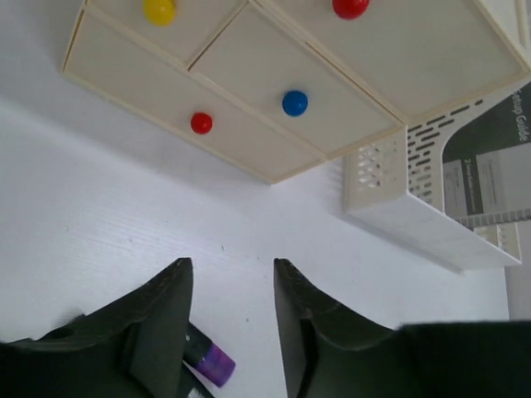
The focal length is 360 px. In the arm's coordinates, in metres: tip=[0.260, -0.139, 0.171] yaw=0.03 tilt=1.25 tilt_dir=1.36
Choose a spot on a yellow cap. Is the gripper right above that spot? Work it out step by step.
Yellow cap: at (156, 14)
Where the gripper would land: (110, 296)
Gap right in the picture ~ -0.024 m, ignoring height (the point only appears right of the landing spot because of the viewpoint)
Gap up in the picture ~ 0.152 m
Picture right, in the arm's axes = (cos(yaw), sin(yaw)) = (cos(0.03), sin(0.03)) = (1.000, 0.030)
Picture up, in the arm's axes = (-sin(yaw), cos(yaw)) = (-0.030, 1.000)
Move = gap right * picture right + gap up * picture up = -0.024 * (1.000, 0.030) + 0.152 * (-0.030, 1.000) = (-0.029, 0.151) m
Goal = tip + move = (0.260, -0.139) + (-0.029, 0.151) = (0.231, 0.012) m
Distance to move = sqrt((-0.029)**2 + 0.151**2) = 0.154 m
Lined up (within 0.02 m)? 0.154 >= 0.02, so no
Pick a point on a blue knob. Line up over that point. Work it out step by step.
Blue knob: at (295, 103)
Where the gripper would land: (110, 296)
Gap right in the picture ~ 0.082 m
Gap up in the picture ~ 0.133 m
Picture right, in the arm's axes = (cos(yaw), sin(yaw)) = (cos(0.03), sin(0.03)) = (1.000, 0.030)
Picture up, in the arm's axes = (-sin(yaw), cos(yaw)) = (-0.030, 1.000)
Move = gap right * picture right + gap up * picture up = 0.082 * (1.000, 0.030) + 0.133 * (-0.030, 1.000) = (0.078, 0.135) m
Goal = tip + move = (0.260, -0.139) + (0.078, 0.135) = (0.338, -0.004) m
Distance to move = sqrt(0.078**2 + 0.135**2) = 0.156 m
Already lined up (within 0.02 m)? 0.156 >= 0.02, so no
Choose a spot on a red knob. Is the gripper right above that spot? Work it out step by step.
Red knob: at (201, 122)
Where the gripper would land: (110, 296)
Gap right in the picture ~ 0.047 m
Gap up in the picture ~ 0.144 m
Picture right, in the arm's axes = (cos(yaw), sin(yaw)) = (cos(0.03), sin(0.03)) = (1.000, 0.030)
Picture up, in the arm's axes = (-sin(yaw), cos(yaw)) = (-0.030, 1.000)
Move = gap right * picture right + gap up * picture up = 0.047 * (1.000, 0.030) + 0.144 * (-0.030, 1.000) = (0.043, 0.145) m
Goal = tip + move = (0.260, -0.139) + (0.043, 0.145) = (0.303, 0.006) m
Distance to move = sqrt(0.043**2 + 0.145**2) = 0.151 m
Lined up (within 0.02 m)? 0.151 >= 0.02, so no
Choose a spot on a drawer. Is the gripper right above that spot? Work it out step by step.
Drawer: at (254, 64)
Where the gripper would land: (110, 296)
Gap right in the picture ~ 0.044 m
Gap up in the picture ~ 0.148 m
Picture right, in the arm's axes = (cos(yaw), sin(yaw)) = (cos(0.03), sin(0.03)) = (1.000, 0.030)
Picture up, in the arm's axes = (-sin(yaw), cos(yaw)) = (-0.030, 1.000)
Move = gap right * picture right + gap up * picture up = 0.044 * (1.000, 0.030) + 0.148 * (-0.030, 1.000) = (0.040, 0.149) m
Goal = tip + move = (0.260, -0.139) + (0.040, 0.149) = (0.300, 0.010) m
Distance to move = sqrt(0.040**2 + 0.149**2) = 0.154 m
Lined up (within 0.02 m)? 0.154 >= 0.02, so no
